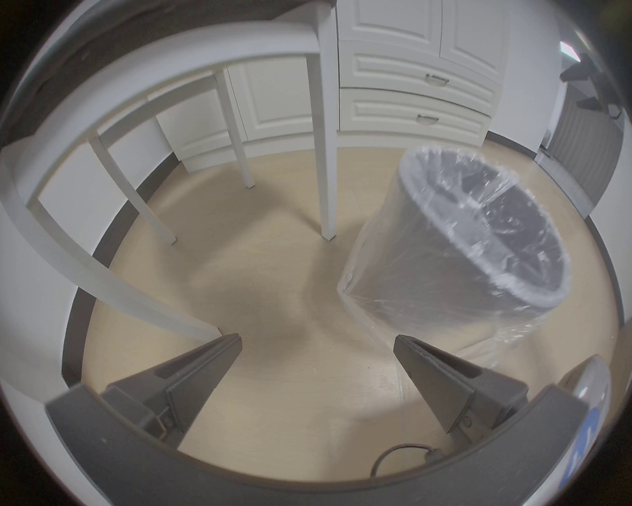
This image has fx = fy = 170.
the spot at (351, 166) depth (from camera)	59.9cm
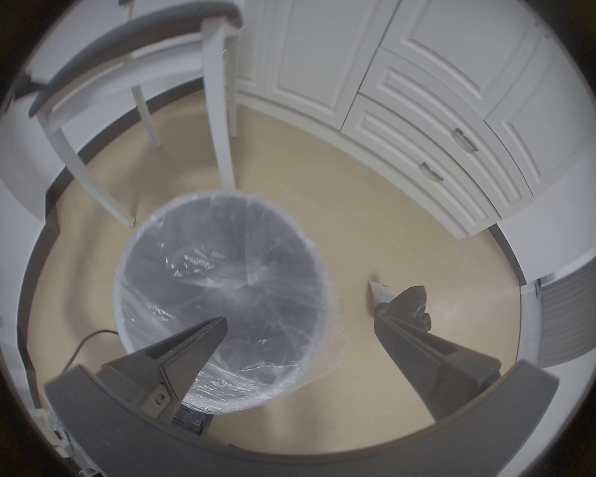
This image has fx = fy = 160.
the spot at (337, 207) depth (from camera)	51.8cm
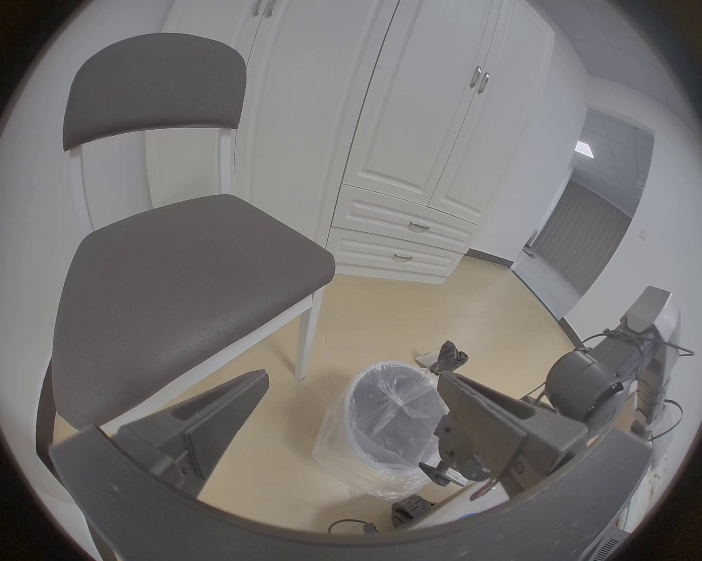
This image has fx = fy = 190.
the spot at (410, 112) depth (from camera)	51.4cm
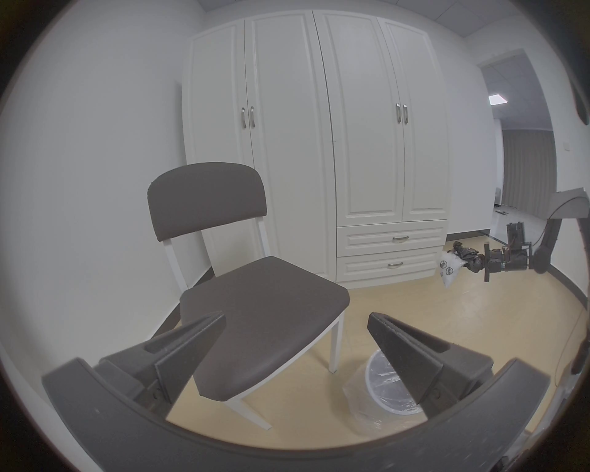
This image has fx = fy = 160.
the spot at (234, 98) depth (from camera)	61.9cm
